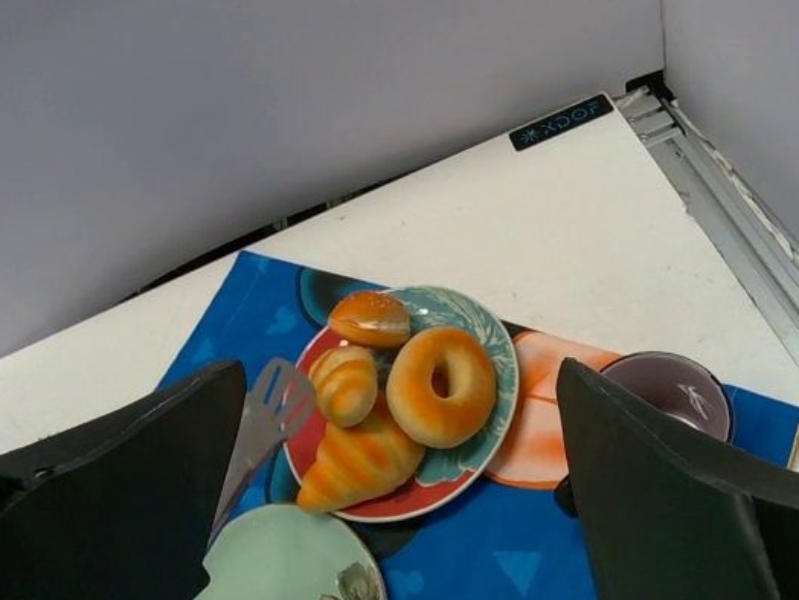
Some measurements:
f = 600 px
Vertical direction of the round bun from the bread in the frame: up
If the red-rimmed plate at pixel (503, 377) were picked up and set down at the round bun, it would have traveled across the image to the left.
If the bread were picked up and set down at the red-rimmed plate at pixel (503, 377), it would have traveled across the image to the right.
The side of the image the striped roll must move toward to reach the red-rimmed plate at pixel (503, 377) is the right.
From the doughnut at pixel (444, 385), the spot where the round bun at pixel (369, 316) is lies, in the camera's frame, 6.0cm to the left, 5.2cm up and 3.3cm forward.
